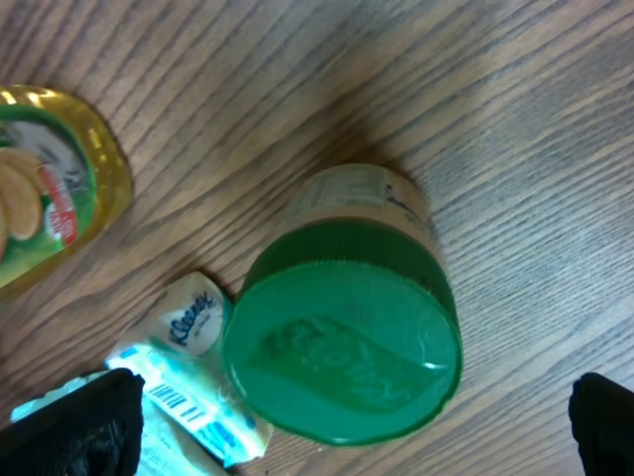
(1) Does moving the gripper forward 10 cm result in the fingertips stopping short of the barcode label?
Solution: no
(2) Which way must the green ribbed lid move to reach the snack bag seen at (37, 169), left or right?
Solution: left
(3) Which way does the barcode label need to move, left or right, to be horizontally centred in the photo?
Solution: right
(4) I need the image direction: is the barcode label up or down from the snack bag seen at (37, 169) in this shot?
Solution: down
(5) Which way does the green ribbed lid need to move relative to the camera to reach the barcode label, farther or closer?
Solution: farther
(6) The snack bag seen at (37, 169) remains still. In the picture, must the green ribbed lid travel down or up to get to it?
Solution: up
